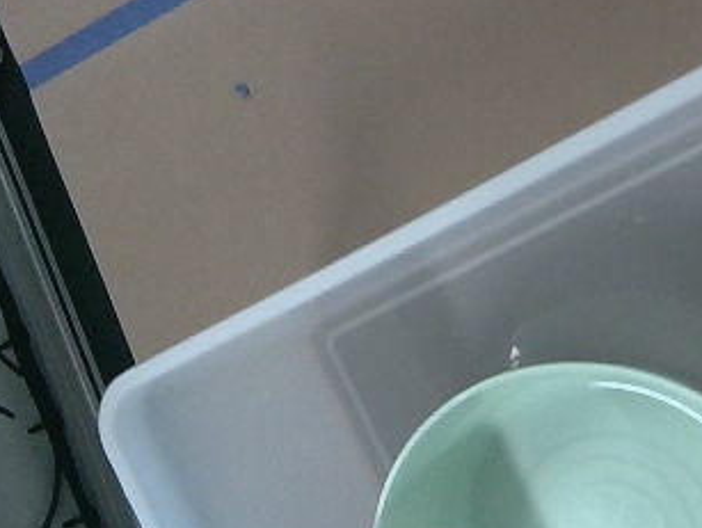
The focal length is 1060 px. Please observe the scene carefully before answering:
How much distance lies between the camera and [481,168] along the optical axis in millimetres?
319

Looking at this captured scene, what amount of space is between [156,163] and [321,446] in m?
0.109

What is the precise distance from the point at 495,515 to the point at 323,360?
0.231 feet

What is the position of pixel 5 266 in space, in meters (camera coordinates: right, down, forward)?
(-0.419, 0.003, 1.288)

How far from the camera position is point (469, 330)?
32.8 centimetres

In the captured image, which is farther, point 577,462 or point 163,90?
point 163,90

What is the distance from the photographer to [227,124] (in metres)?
0.346

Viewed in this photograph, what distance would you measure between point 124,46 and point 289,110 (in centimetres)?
6.5

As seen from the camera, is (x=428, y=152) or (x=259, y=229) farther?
(x=259, y=229)

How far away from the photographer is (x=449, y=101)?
0.319 meters

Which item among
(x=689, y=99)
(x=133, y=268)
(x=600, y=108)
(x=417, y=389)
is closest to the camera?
(x=689, y=99)

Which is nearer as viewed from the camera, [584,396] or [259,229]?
[584,396]

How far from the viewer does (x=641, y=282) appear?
307 millimetres

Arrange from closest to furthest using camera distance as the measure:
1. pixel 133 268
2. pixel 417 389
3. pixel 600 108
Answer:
pixel 600 108 → pixel 417 389 → pixel 133 268

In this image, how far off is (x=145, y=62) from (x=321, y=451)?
0.142 meters

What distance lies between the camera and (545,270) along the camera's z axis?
1.037 feet

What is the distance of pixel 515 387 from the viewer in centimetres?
30.3

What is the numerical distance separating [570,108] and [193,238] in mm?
132

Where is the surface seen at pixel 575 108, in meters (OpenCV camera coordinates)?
(0.065, -0.045, 0.307)

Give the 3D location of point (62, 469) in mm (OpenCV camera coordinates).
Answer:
(-350, 248, 1312)

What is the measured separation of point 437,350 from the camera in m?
0.332

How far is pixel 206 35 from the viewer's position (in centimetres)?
34.4

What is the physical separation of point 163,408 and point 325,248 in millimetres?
91
